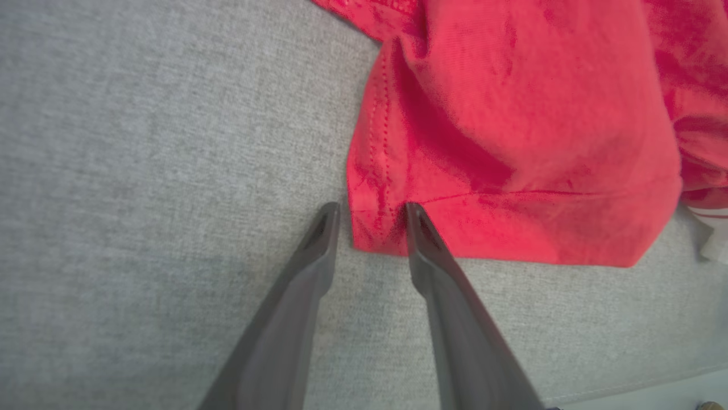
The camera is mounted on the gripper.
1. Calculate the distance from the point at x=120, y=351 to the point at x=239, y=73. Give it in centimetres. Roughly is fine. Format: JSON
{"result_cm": 9}
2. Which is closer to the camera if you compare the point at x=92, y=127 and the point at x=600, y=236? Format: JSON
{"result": "point at x=92, y=127"}
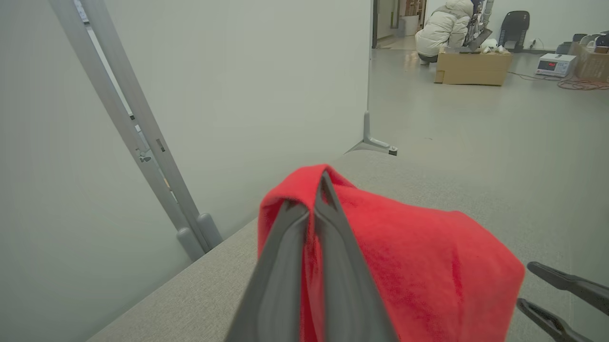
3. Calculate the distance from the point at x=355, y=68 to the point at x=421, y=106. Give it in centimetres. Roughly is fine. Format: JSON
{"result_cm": 131}
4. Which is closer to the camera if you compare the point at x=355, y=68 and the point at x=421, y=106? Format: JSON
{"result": "point at x=355, y=68"}
